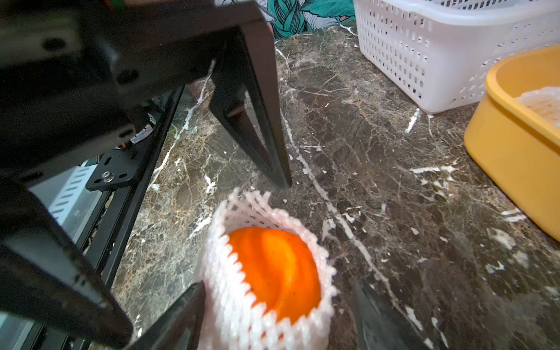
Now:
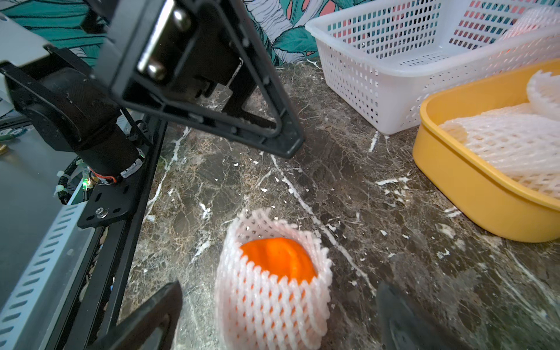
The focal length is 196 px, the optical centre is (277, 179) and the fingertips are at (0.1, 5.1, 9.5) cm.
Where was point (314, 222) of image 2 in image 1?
[329, 209]
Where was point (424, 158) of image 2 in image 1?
[481, 142]
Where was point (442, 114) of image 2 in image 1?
[517, 85]
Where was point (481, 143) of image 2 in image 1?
out of view
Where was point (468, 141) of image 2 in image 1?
[559, 119]
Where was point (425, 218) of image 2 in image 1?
[473, 219]
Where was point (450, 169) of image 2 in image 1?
[521, 158]
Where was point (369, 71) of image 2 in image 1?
[419, 26]
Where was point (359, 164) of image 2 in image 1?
[391, 147]
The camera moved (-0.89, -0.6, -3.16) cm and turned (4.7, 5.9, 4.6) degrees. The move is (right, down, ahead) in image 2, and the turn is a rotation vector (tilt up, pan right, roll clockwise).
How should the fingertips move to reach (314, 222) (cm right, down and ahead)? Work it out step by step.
Same point in image 1: (329, 209)
Lens distortion: small
With the camera's turn undone = (329, 209) rotated by (-4.7, -5.9, -4.6) degrees = (311, 221)
Shift in x = 311 − 314 = -3 px, too small to triangulate
Depth by eye ≈ 22.1 cm
Right of the camera ≈ 4.2 cm
Down from the camera ≈ 4.5 cm
From the fingertips = (right, down, depth) − fingertips = (4.2, 4.5, 22.1) − (0.1, 5.1, 9.5) = (4.1, -0.6, 12.6) cm
If I closed now, would that point be between the fingertips? no
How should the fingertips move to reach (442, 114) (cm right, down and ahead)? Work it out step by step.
Same point in image 1: (517, 85)
Lens distortion: small
With the camera's turn undone = (517, 85) rotated by (-4.7, -5.9, -4.6) degrees = (459, 97)
Shift in x = 459 − 442 = 17 px
Pixels from centre = 459 − 277 = 182 px
Depth = (focal length × move right − pixels from centre × move ahead) / shift = (196 × (-0.89) − 182 × (-3.16)) / 17 = (-174.44 − (-575.12)) / 17 = 400.68 / 17 = 23.6 cm
Right of the camera ≈ 19.9 cm
Down from the camera ≈ -7.4 cm
From the fingertips = (right, down, depth) − fingertips = (19.9, -7.4, 23.6) − (0.1, 5.1, 9.5) = (19.8, -12.5, 14.1) cm
If I closed now, would that point be between the fingertips? no
